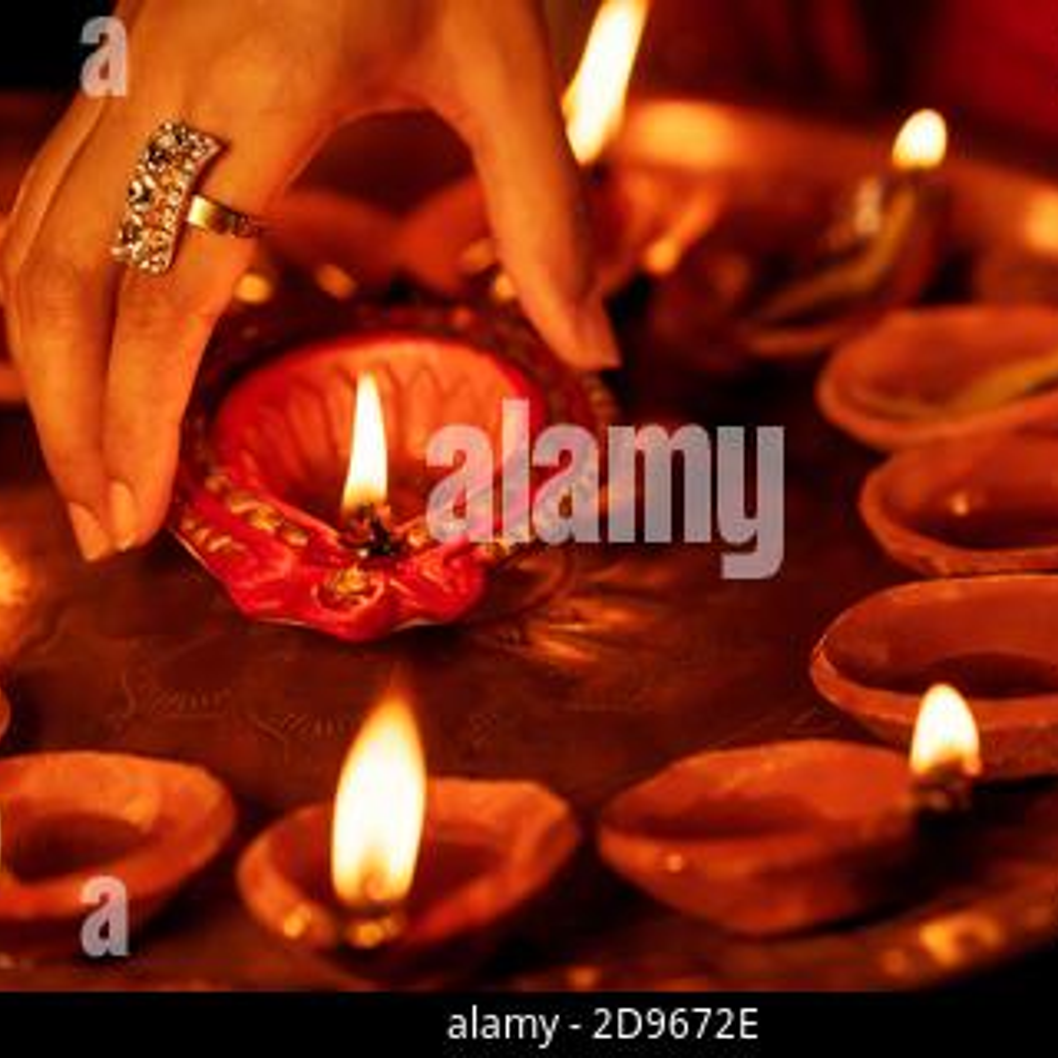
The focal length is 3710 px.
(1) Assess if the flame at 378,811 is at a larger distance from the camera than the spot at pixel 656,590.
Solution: nope
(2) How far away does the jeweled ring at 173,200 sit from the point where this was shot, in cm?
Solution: about 69.1 cm
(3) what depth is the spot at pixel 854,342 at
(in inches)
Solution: about 30.2 in
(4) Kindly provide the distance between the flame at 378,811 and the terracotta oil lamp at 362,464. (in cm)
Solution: about 8.6 cm
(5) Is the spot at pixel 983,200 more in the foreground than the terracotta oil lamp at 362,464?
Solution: nope
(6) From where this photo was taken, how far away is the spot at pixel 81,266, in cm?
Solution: about 69.5 cm
